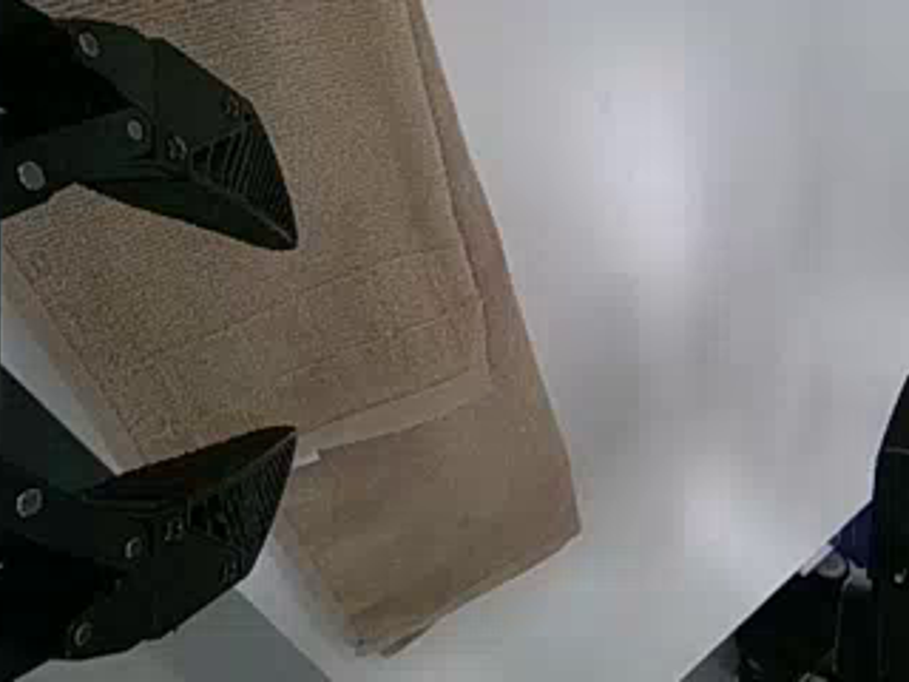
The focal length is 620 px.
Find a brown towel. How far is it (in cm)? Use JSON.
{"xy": [427, 510], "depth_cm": 34.6}
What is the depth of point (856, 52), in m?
0.41
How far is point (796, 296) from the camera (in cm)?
47.8
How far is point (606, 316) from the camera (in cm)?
37.8
